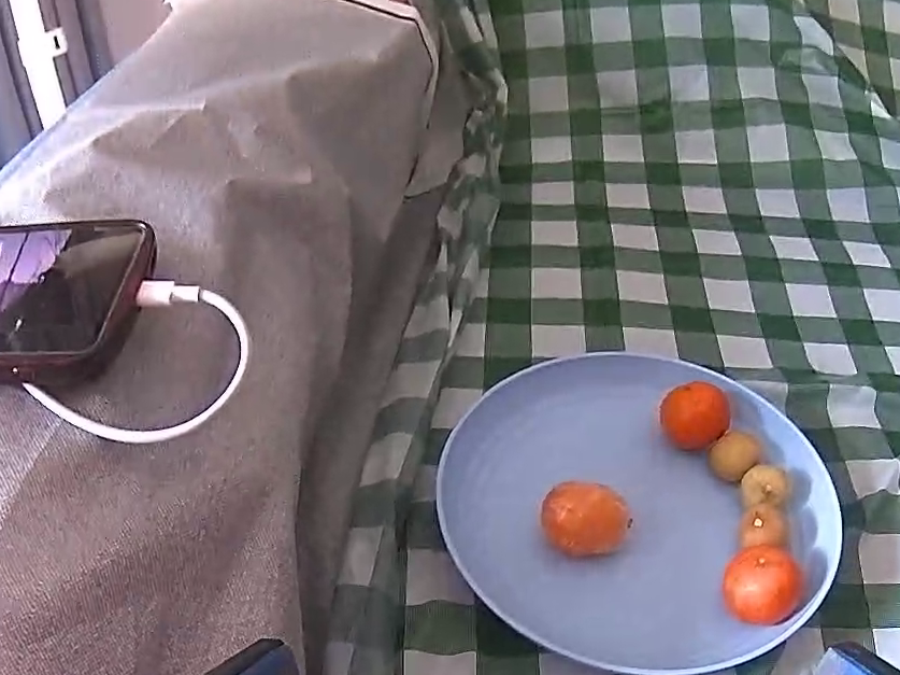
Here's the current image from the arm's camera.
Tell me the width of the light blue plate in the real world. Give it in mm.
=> 195 mm
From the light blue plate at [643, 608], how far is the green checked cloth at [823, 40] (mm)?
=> 486 mm
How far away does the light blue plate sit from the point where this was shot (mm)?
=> 358 mm
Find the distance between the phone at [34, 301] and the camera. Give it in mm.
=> 230 mm
